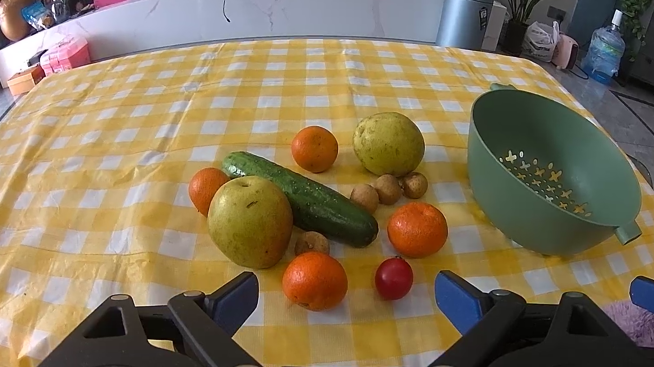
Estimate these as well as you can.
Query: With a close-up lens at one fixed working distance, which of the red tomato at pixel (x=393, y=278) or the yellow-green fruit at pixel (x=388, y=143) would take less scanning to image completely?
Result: The red tomato
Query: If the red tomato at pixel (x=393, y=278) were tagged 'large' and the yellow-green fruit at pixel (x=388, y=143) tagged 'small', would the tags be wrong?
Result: Yes
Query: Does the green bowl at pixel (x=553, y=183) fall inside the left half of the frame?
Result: No
